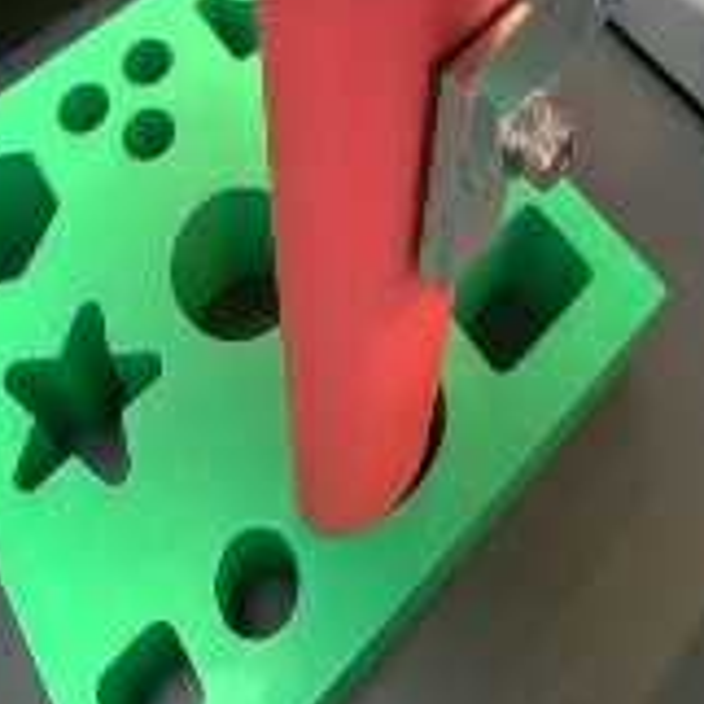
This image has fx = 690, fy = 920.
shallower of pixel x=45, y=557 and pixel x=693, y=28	Pixel x=45, y=557
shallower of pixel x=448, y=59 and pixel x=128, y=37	Pixel x=448, y=59
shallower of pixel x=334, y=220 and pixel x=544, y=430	Pixel x=334, y=220
